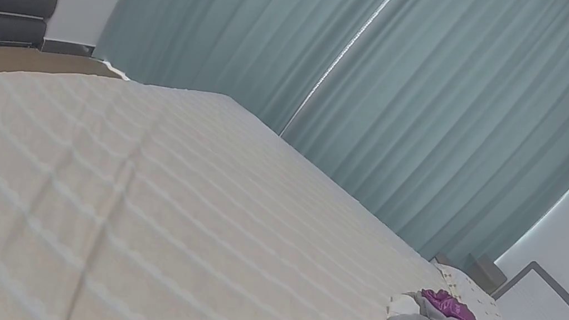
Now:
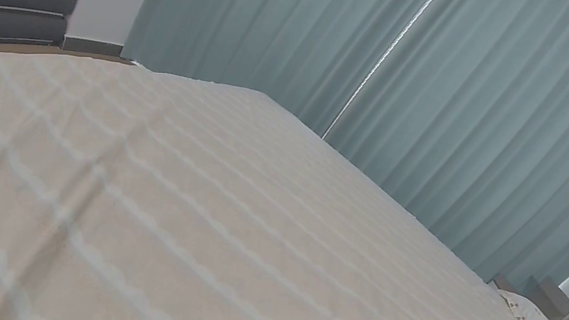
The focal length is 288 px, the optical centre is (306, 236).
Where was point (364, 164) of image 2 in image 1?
[317, 159]
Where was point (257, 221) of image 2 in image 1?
[228, 198]
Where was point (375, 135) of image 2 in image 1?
[327, 132]
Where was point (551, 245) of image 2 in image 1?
[486, 226]
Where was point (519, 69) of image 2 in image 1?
[454, 74]
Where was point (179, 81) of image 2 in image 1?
[162, 92]
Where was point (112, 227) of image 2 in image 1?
[146, 197]
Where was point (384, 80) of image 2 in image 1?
[335, 84]
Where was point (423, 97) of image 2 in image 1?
[369, 99]
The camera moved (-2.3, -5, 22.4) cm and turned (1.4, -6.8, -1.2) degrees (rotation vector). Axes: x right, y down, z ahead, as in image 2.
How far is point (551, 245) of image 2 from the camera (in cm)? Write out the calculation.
In image 1: (486, 226)
Lens distortion: too large to triangulate
Estimated depth ≈ 137.7 cm
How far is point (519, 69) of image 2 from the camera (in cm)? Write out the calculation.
In image 1: (454, 74)
Lens distortion: too large to triangulate
Estimated depth ≈ 111.1 cm
